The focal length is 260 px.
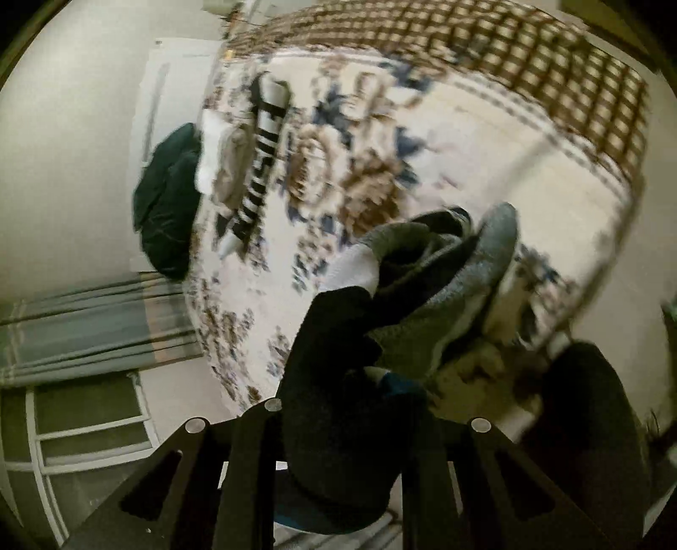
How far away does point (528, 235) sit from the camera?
9.89 inches

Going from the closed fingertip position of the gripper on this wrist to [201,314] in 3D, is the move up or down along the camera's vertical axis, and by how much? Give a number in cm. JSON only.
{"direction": "down", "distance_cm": 10.7}

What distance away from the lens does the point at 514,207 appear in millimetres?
259

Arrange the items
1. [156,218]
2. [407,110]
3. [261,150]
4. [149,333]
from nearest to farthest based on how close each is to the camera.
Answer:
[407,110]
[261,150]
[156,218]
[149,333]

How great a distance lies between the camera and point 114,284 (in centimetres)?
164.8

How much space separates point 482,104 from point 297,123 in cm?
41.5

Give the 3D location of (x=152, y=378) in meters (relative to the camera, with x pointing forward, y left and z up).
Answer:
(1.448, 1.303, -0.630)

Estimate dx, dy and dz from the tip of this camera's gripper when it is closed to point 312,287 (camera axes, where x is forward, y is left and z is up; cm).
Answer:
(44.8, 5.4, 4.1)

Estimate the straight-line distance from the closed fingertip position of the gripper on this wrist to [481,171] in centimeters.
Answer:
30.0

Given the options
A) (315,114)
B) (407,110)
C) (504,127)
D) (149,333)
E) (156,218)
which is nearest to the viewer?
(504,127)

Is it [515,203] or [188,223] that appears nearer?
[515,203]

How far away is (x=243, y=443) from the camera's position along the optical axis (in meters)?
0.07

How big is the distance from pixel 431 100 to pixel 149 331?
2.05 meters

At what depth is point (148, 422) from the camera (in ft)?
4.18

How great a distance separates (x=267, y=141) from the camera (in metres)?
0.57

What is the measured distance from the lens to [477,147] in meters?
0.27

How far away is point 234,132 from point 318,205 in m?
0.32

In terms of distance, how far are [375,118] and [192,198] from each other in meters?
1.11

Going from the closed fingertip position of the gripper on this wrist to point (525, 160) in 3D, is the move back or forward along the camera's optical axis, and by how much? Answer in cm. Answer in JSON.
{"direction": "forward", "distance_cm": 9.9}

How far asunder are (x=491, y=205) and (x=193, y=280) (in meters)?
1.57

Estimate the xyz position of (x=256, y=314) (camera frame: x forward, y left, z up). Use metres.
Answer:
(0.819, 0.256, -0.078)

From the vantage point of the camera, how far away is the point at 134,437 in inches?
45.67

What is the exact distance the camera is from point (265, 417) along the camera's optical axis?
7.8 cm

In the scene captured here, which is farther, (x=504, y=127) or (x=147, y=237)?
(x=147, y=237)

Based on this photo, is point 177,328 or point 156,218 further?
point 177,328

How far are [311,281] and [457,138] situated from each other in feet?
1.34

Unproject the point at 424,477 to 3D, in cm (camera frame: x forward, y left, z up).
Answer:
(5.2, -2.3, -4.8)
